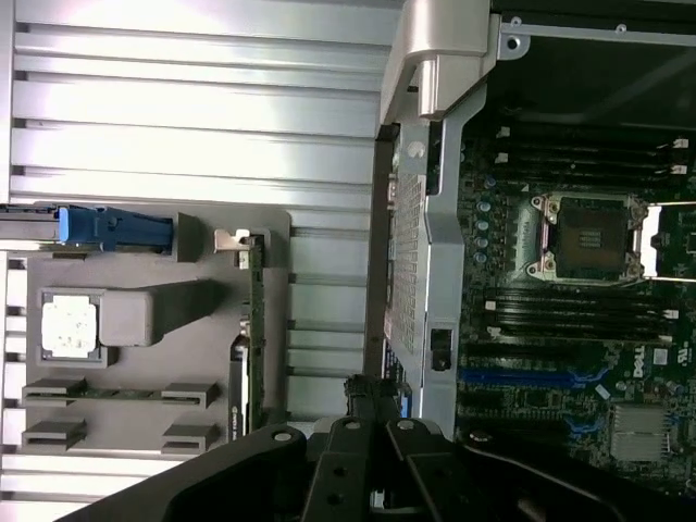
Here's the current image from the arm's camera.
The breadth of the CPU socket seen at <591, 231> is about 8.3 centimetres.
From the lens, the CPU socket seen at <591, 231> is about 34.9 centimetres away.
